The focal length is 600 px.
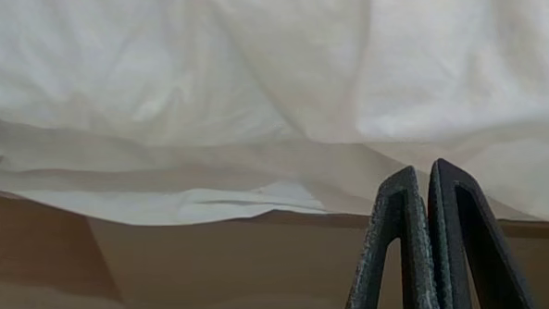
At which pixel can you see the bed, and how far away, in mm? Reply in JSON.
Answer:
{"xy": [295, 267], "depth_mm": 845}

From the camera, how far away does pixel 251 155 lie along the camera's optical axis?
0.655 meters

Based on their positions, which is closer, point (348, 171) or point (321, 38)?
point (321, 38)

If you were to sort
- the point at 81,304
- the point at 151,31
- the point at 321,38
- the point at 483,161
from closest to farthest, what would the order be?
the point at 483,161 → the point at 321,38 → the point at 151,31 → the point at 81,304

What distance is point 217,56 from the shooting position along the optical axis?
579 mm

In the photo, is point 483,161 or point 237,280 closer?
point 483,161

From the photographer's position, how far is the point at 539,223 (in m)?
0.679

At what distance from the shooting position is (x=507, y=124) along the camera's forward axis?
440 millimetres

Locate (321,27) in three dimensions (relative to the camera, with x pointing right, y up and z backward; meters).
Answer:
(0.043, 0.109, -0.529)

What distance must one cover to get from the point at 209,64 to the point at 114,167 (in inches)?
8.58

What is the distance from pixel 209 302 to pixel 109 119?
420 mm

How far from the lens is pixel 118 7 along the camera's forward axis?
1.958ft

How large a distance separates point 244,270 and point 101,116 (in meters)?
0.350

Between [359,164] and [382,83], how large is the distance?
129mm

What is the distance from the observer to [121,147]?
0.716m

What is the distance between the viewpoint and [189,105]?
60.5cm

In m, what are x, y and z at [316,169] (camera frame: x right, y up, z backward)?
(0.046, -0.016, -0.644)

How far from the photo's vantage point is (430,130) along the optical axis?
47.8 centimetres
